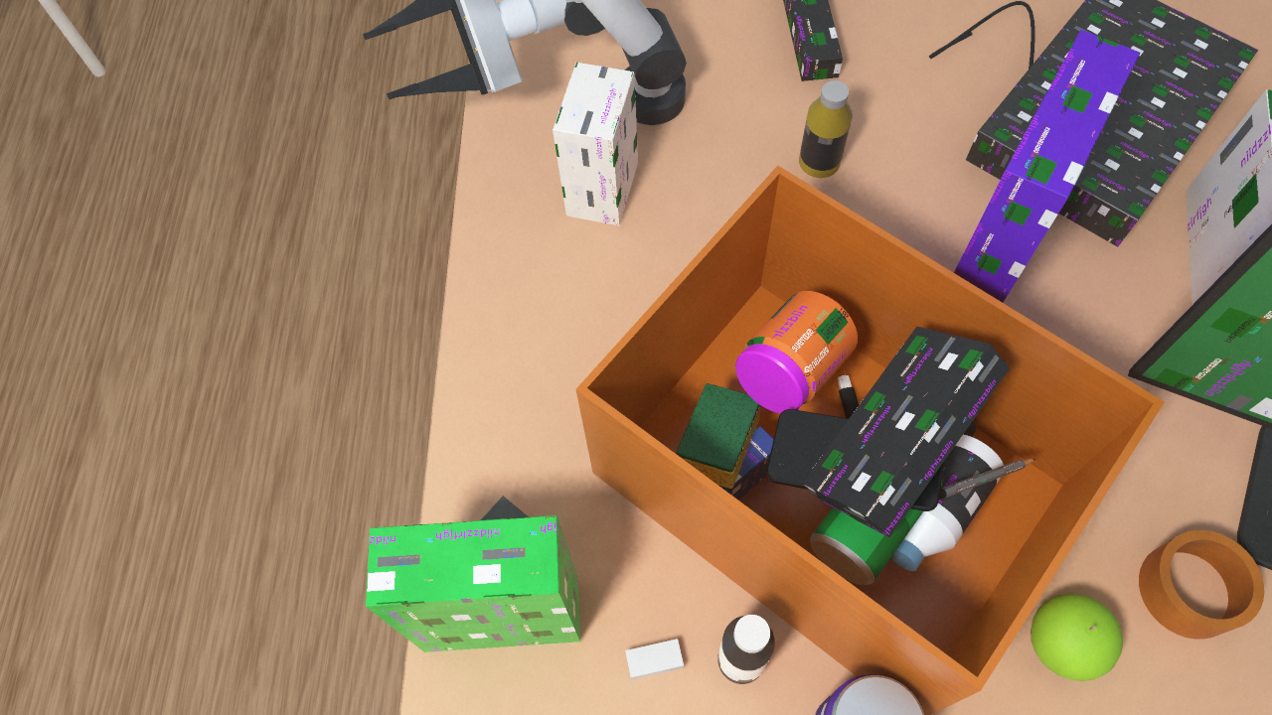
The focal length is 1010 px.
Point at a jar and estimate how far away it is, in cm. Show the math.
Location: (796, 352)
Edges: (752, 398), (841, 306)
Apparent size = √((841 - 752)² + (398 - 306)²) = 128 px
Physical size ≈ 12.3 cm
Depth = focal length · physical size / apparent size = 1010 · 12.3 / 128 = 97.1 cm
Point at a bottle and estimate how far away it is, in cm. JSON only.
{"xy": [826, 131], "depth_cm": 114.9}
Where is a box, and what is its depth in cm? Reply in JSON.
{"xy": [475, 583], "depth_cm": 80.7}
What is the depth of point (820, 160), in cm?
119.7
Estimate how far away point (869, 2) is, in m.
1.349
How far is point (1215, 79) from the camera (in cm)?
120.4
